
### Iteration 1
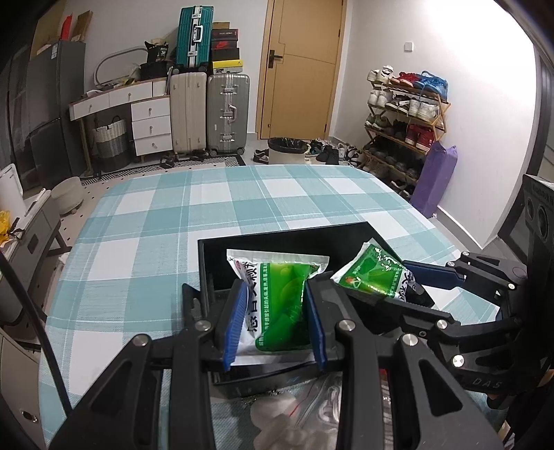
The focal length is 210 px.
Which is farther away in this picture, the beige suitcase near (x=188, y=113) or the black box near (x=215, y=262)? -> beige suitcase

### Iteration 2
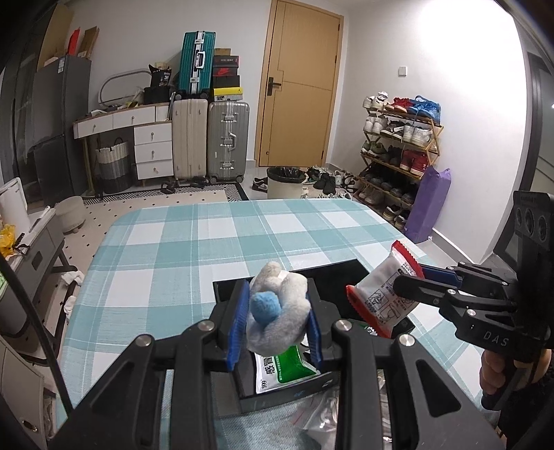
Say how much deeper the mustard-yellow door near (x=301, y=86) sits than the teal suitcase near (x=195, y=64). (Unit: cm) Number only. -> 75.9

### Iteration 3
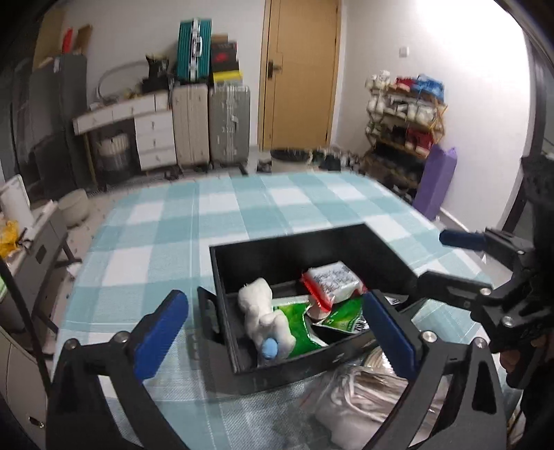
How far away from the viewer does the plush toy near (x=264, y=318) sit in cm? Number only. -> 16.0
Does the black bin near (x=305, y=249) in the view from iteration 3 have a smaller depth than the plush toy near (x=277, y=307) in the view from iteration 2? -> Nope.
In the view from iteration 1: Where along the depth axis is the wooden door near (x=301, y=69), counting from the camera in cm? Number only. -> 182.2
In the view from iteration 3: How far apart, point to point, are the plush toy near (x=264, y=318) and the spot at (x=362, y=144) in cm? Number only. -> 230.4
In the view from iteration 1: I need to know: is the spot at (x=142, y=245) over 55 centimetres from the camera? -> Nope.
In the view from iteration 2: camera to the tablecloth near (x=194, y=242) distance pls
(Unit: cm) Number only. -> 36.7
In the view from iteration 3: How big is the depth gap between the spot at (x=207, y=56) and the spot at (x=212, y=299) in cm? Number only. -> 107.7
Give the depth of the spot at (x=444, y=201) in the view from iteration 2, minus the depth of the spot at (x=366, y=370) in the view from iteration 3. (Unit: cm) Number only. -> 105.9
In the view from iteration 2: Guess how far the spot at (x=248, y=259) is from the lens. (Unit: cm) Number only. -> 34.8
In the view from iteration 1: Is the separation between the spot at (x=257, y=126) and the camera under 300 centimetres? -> Yep.
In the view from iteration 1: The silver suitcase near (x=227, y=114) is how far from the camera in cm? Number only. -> 152.1
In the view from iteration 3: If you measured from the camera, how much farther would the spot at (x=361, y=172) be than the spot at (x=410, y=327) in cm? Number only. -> 176.0
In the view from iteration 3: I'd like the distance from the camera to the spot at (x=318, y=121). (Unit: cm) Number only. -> 229.7
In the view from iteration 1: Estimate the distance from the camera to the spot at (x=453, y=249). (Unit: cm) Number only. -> 31.7
